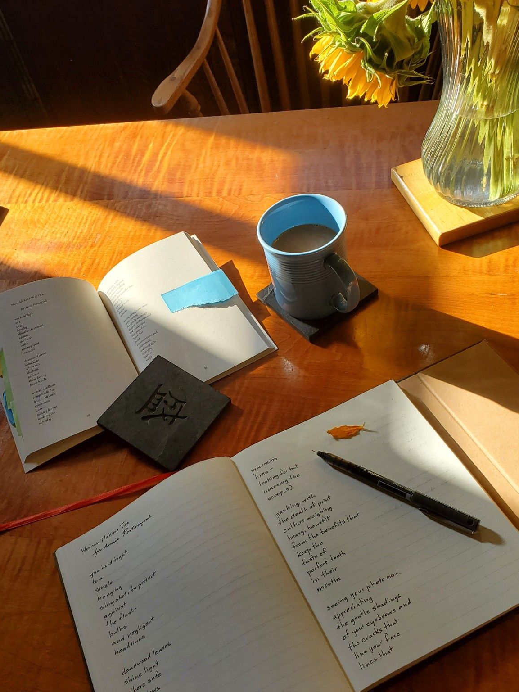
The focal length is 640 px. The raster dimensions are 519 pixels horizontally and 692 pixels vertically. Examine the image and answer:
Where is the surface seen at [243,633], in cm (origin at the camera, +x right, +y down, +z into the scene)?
(-1, 23, 51)

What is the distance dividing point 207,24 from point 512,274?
714 millimetres

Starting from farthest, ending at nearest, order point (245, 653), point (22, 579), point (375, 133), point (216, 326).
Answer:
1. point (375, 133)
2. point (216, 326)
3. point (22, 579)
4. point (245, 653)

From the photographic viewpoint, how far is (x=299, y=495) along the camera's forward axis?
59cm

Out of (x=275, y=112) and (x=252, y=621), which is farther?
(x=275, y=112)

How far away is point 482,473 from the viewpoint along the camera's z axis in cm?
58

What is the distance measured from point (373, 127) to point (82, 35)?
56.7 inches

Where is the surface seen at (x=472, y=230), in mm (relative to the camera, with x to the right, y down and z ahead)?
(256, -139, 779)

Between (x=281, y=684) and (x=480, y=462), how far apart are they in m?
0.26

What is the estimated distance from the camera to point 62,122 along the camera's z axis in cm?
227

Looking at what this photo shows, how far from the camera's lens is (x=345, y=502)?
1.91 ft

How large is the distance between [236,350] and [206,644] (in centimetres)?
32

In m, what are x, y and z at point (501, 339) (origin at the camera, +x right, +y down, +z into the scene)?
(0.26, -0.01, 0.68)

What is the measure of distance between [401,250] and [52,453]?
48 centimetres

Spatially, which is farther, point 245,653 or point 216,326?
point 216,326

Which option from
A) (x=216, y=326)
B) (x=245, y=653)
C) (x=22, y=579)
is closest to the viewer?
(x=245, y=653)

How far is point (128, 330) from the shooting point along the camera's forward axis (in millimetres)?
778

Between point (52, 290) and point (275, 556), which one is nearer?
point (275, 556)

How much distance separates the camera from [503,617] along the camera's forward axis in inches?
19.8

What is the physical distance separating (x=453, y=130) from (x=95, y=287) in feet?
1.56

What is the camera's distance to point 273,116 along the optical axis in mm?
1020

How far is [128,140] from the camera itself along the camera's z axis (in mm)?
1047

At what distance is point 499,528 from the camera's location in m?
0.54
